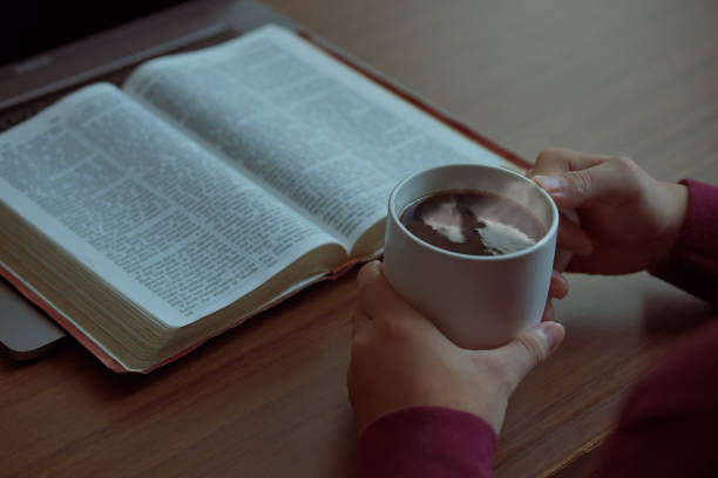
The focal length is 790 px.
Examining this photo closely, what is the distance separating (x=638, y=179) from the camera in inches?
26.9

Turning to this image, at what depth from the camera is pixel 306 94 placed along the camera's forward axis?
95 centimetres

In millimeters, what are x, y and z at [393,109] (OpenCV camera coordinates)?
(41, -153, 935)

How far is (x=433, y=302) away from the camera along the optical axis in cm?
53

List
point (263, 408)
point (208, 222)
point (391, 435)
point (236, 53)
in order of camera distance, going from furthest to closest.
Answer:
1. point (236, 53)
2. point (208, 222)
3. point (263, 408)
4. point (391, 435)

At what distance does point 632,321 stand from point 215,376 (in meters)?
0.37

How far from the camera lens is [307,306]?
2.35ft

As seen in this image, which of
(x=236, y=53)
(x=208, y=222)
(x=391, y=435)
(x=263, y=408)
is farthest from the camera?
(x=236, y=53)

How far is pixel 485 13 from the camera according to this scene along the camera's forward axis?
1.18 m

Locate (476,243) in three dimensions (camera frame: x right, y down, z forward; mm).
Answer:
(81, 3, 542)

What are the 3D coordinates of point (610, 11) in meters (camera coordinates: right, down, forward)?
(0.38, -0.34, 1.19)

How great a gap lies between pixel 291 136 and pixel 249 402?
0.34 meters

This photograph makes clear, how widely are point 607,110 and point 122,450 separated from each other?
0.69m

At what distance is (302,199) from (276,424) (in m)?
0.25

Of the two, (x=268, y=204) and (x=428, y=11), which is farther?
(x=428, y=11)

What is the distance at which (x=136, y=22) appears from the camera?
1.10 m

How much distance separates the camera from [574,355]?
2.21 feet

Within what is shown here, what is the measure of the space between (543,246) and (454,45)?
25.6 inches

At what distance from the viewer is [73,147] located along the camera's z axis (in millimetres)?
841

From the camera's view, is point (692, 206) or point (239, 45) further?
point (239, 45)

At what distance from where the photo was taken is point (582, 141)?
915 mm

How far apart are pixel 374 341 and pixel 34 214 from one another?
1.26 feet

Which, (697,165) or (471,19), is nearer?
(697,165)
